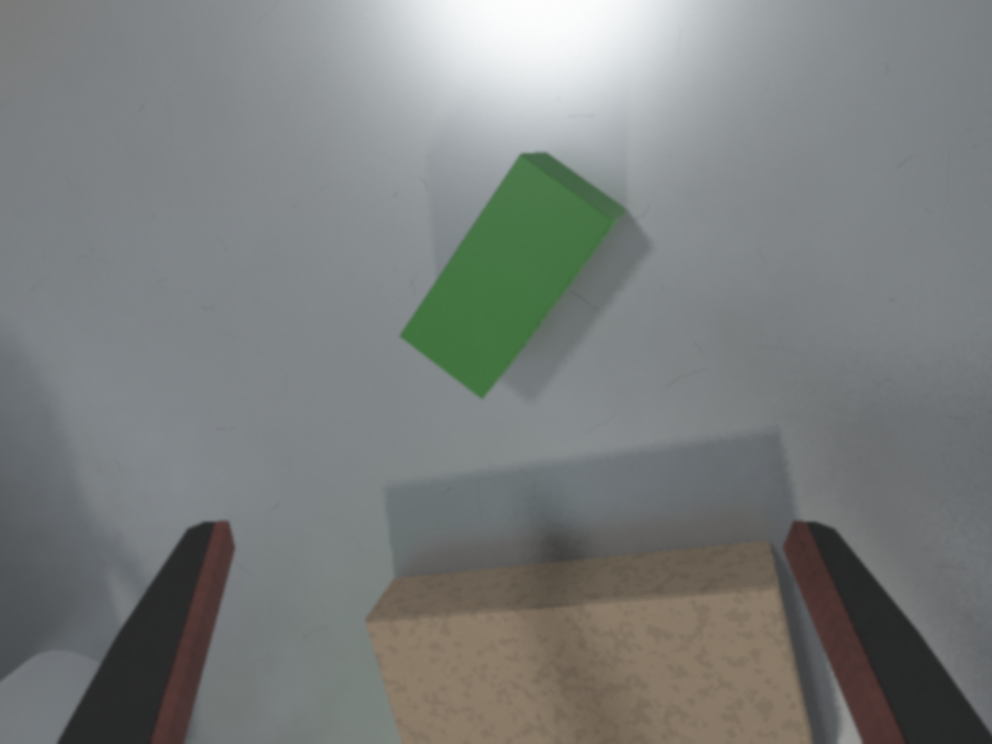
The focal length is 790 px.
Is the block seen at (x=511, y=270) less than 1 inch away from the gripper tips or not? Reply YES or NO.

NO

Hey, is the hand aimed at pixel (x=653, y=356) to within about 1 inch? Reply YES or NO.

NO

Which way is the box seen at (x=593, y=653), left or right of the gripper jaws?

right

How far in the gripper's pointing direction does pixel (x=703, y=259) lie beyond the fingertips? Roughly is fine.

roughly 4 inches

